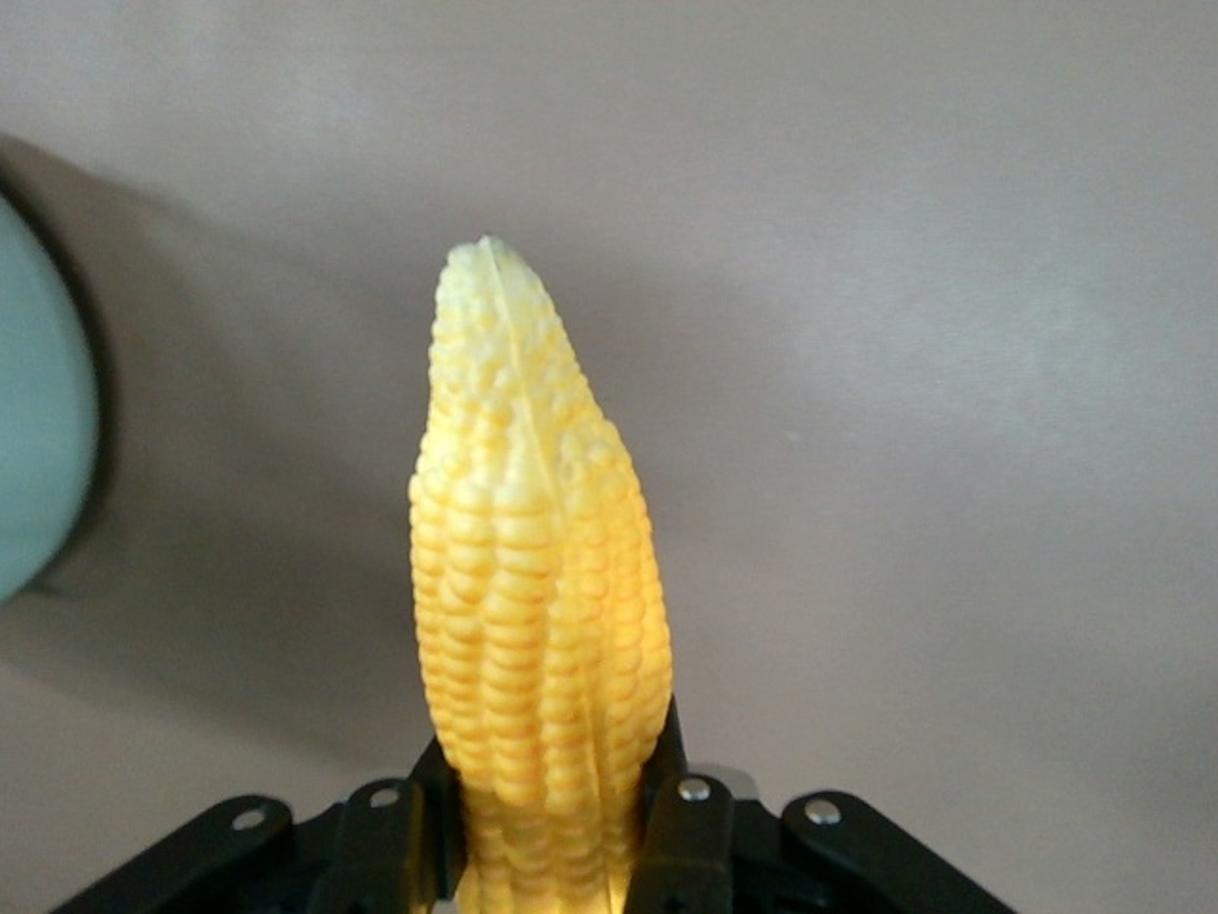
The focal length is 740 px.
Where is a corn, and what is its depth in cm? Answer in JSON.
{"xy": [539, 600], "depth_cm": 11.3}
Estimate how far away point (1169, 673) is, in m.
0.311
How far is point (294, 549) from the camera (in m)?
0.353
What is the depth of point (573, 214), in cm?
30.1
